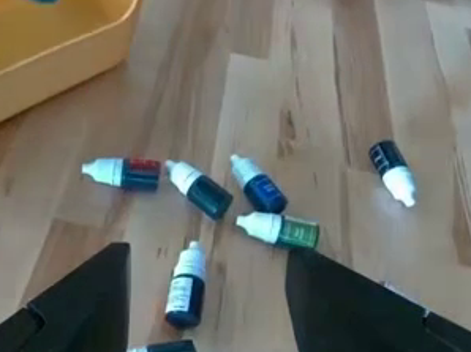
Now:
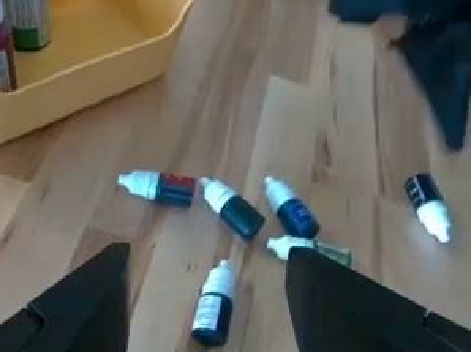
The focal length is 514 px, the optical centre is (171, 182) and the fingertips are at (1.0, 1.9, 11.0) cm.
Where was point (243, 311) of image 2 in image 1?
[216, 291]
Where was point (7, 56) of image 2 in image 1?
out of view
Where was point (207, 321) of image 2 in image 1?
[180, 303]
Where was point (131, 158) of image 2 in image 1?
[95, 146]
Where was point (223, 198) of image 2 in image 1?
[189, 179]
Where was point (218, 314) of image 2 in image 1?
[191, 296]
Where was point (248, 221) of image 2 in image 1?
[216, 201]
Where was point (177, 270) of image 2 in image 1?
[148, 255]
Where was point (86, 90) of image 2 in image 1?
[45, 82]
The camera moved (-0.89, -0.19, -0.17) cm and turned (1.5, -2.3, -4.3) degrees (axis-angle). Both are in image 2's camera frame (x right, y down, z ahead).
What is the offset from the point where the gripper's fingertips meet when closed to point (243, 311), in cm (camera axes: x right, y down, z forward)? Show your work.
Match in image 1: (216, 291)
Lens distortion: small
Corrected for the turn = (216, 291) rotated by (-1.5, 2.3, 4.3) degrees = (228, 309)
Disparity in x = 228 - 243 = -15 px
Pixels from centre = 228 - 171 = 57 px
Depth = (focal length * move right - pixels from centre * move ahead) / disparity = (514 * (-0.89) - 57 * (-0.17)) / (-15) = (-457.46 - (-9.69)) / (-15) = -447.77 / (-15) = 29.9 cm
Right of the camera = (x - centre x) * depth / focal length = (243 - 171) * 29.9 / 514 = 4.2 cm
Down from the camera = (y - centre y) * depth / focal length = (311 - 182) * 29.9 / 514 = 7.5 cm
Offset = (right, down, depth) - fingertips = (4.2, 7.5, 29.9) - (1.0, 1.9, 11.0) = (3.2, 5.6, 18.9) cm
Between the fingers? no
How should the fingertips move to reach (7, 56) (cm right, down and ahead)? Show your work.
Match in image 1: out of view, so can't triangulate
Estimated depth: about 30.7 cm
Right of the camera = (x - centre x) * depth / focal length = (7 - 171) * 30.7 / 514 = -9.8 cm
Down from the camera = (y - centre y) * depth / focal length = (56 - 182) * 30.7 / 514 = -7.5 cm
Offset = (right, down, depth) - fingertips = (-9.8, -7.5, 30.7) - (1.0, 1.9, 11.0) = (-10.8, -9.4, 19.7) cm
Between the fingers? no
